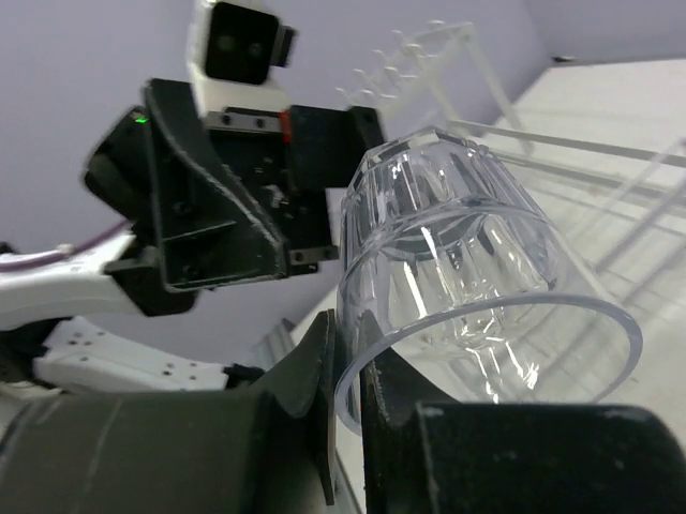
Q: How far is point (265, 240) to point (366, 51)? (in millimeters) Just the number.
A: 654
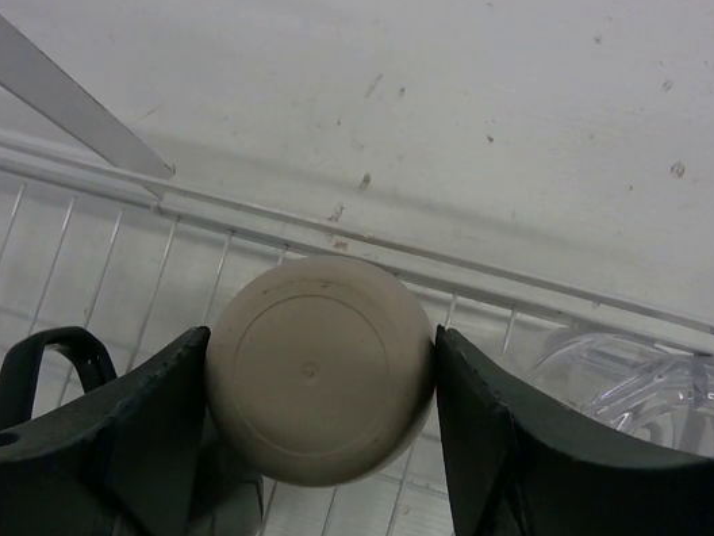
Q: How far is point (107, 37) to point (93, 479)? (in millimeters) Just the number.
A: 295
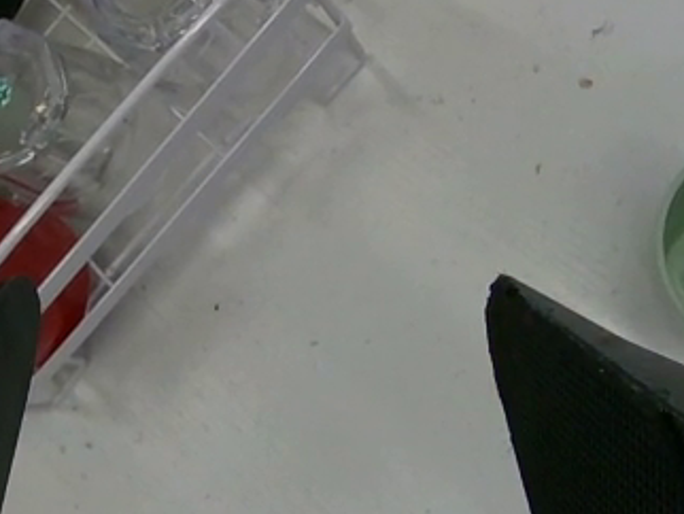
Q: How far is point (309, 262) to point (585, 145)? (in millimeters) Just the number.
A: 145
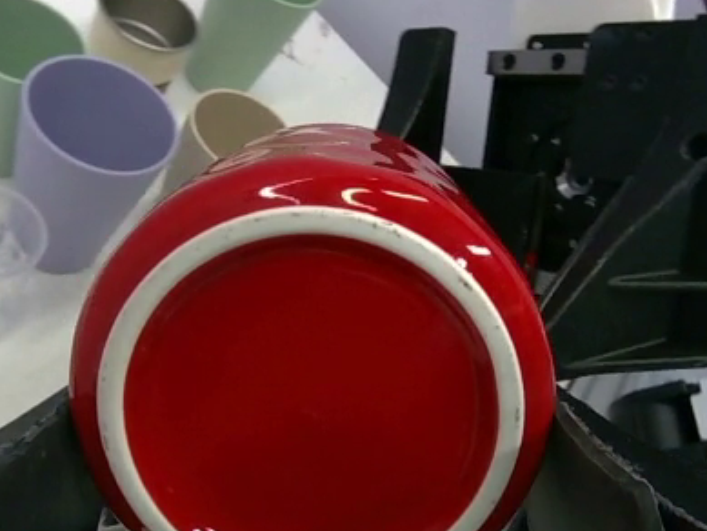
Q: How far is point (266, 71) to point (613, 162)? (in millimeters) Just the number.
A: 536
